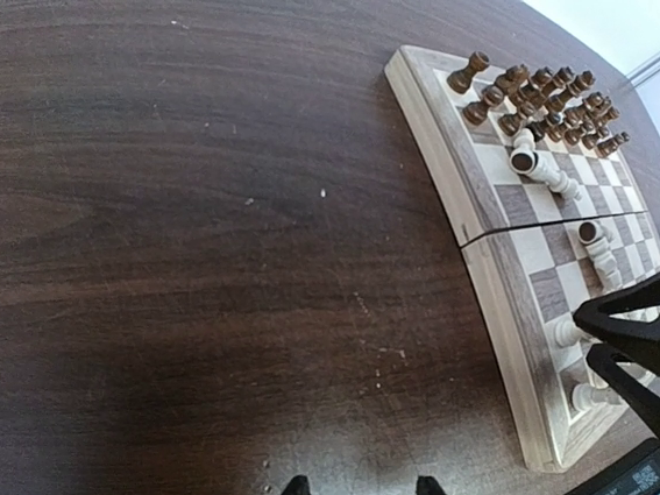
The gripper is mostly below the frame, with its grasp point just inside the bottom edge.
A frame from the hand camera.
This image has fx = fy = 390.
Before approaching the board @ column 485, row 198, the arm must first move 6.9 centimeters to the right and 4.7 centimeters up.
The board @ column 485, row 198 lies ahead of the gripper tips, along the gripper axis, by 15.4 centimeters.
